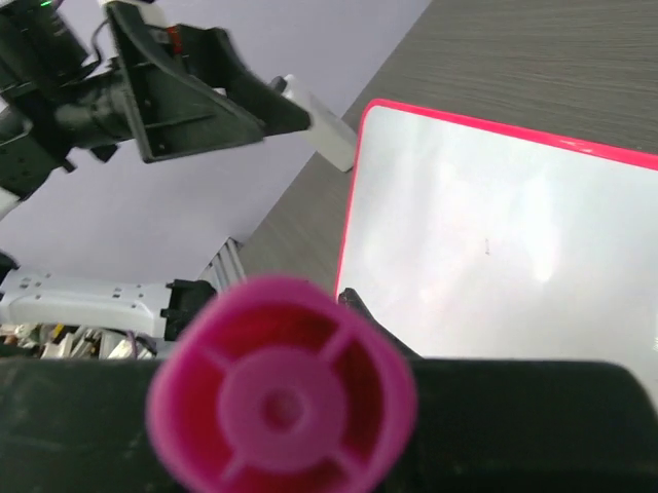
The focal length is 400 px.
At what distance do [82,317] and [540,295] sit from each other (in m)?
0.514

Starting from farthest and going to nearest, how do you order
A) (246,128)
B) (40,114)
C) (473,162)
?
(40,114), (246,128), (473,162)

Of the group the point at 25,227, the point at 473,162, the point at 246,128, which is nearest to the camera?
the point at 473,162

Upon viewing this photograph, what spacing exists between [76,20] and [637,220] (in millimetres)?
759

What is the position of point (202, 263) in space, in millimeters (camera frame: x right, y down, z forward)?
(-289, 39, 904)

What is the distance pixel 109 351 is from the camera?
1.091 metres

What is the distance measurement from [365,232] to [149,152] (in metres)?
0.183

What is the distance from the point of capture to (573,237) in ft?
0.627

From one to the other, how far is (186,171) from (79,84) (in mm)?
476

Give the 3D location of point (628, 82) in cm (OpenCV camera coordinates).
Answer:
(29.1, -16.0, 38.9)

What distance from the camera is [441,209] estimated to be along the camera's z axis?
0.891 feet

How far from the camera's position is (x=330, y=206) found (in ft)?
2.170

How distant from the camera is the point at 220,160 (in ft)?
2.655

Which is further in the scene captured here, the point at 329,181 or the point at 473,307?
the point at 329,181

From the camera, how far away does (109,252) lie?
81.7cm

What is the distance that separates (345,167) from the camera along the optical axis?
67.0 centimetres

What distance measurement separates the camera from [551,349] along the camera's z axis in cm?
20.3

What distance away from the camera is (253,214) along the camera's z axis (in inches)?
35.06

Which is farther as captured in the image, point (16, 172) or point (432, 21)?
point (432, 21)

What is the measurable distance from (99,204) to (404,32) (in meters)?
0.698

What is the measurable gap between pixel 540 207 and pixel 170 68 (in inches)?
9.63

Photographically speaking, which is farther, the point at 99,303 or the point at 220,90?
the point at 99,303

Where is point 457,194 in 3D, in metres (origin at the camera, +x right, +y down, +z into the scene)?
(0.081, -0.033, 0.258)
